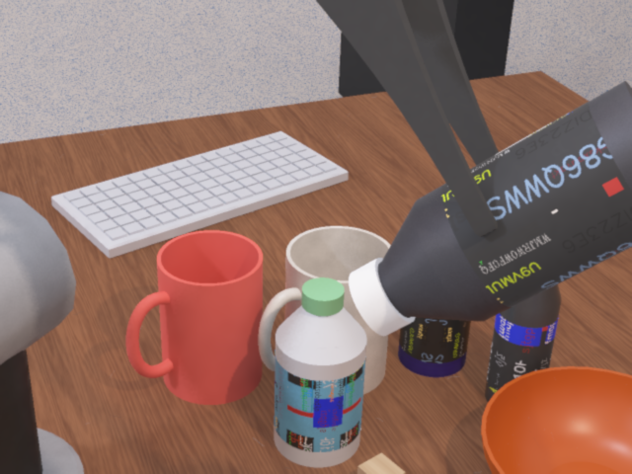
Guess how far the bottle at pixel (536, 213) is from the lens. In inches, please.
about 14.7 inches

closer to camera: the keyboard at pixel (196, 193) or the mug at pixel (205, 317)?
the mug

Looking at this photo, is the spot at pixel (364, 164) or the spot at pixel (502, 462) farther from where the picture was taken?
the spot at pixel (364, 164)

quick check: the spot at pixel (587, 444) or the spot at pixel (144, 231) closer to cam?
the spot at pixel (587, 444)

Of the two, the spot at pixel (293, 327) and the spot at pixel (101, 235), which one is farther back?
the spot at pixel (101, 235)

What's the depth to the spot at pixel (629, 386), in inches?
about 31.0 inches

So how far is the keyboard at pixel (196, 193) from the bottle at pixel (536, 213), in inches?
about 29.9 inches

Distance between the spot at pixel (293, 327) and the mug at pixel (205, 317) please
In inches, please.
about 3.3 inches

